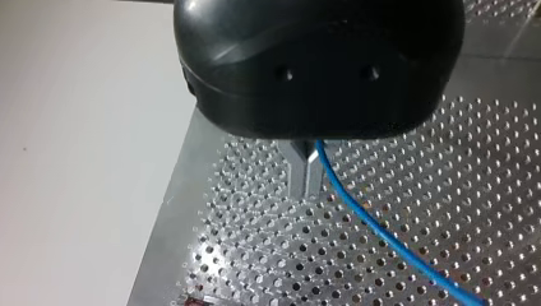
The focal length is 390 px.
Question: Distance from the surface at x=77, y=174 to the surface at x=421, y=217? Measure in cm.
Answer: 41.8 centimetres

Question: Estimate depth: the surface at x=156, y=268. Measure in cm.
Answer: 41.9 centimetres

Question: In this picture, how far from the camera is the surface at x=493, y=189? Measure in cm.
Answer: 41.2 centimetres

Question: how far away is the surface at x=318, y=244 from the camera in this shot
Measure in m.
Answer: 0.410 metres

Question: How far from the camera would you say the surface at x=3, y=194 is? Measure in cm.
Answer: 49.8 centimetres

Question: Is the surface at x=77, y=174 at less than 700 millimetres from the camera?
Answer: Yep

